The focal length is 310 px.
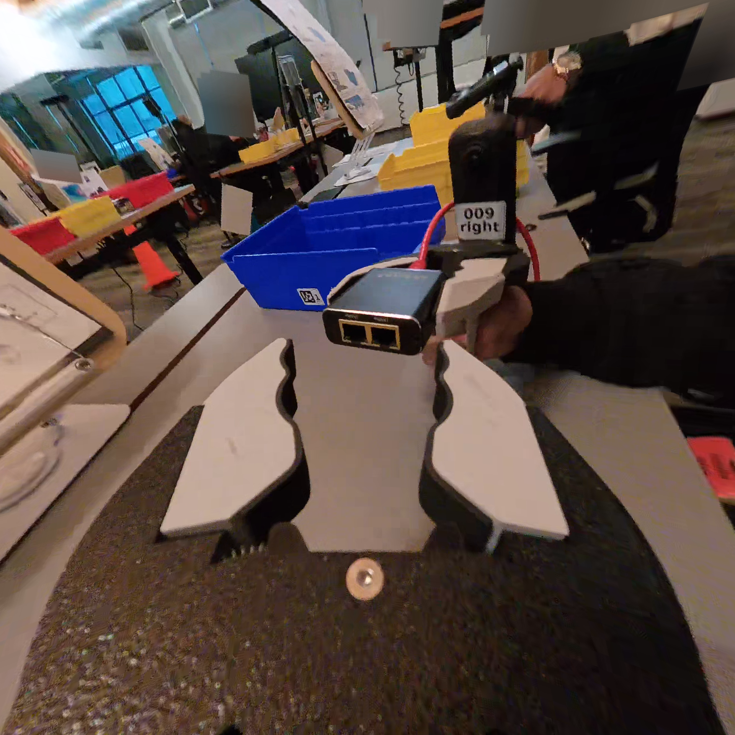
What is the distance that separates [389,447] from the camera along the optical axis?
276 millimetres

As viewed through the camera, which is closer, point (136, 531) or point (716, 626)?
point (136, 531)

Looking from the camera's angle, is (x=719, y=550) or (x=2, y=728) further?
(x=2, y=728)

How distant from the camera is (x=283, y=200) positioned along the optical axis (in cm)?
84.4

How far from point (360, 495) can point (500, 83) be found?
0.784m

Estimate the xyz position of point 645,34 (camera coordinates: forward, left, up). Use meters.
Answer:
(0.647, -0.583, 0.698)

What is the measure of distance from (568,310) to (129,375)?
60.0 centimetres

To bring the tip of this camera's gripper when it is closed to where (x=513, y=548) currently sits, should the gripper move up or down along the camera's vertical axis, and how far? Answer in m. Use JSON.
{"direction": "down", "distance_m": 0.044}

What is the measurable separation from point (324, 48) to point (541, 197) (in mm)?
888

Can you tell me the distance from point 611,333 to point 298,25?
1.249 meters

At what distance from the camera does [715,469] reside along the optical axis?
249 mm

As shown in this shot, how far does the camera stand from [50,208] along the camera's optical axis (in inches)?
151.62

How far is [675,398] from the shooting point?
0.285m

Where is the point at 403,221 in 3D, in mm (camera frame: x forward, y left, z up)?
(523, -61, 249)

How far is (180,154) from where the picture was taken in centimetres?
328.7

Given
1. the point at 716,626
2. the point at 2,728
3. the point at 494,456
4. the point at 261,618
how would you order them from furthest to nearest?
the point at 2,728, the point at 716,626, the point at 494,456, the point at 261,618

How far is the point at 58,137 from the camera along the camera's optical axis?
4.720m

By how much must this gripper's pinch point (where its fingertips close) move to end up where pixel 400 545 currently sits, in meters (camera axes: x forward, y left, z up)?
(0.075, -0.023, -0.136)

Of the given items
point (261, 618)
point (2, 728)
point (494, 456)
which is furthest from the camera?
point (2, 728)

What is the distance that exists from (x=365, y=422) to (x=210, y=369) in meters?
0.271

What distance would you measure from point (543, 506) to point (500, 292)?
0.437 ft

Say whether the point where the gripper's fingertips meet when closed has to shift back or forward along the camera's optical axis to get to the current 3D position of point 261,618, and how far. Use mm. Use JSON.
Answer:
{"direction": "back", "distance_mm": 98}

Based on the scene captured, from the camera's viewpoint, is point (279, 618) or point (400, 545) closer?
point (279, 618)

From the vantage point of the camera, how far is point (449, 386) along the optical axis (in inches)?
3.83

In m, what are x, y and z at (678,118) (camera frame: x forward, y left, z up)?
(0.738, -0.743, 0.596)

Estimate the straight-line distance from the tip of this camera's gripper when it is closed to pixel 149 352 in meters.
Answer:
0.546

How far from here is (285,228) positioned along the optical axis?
58.0 cm
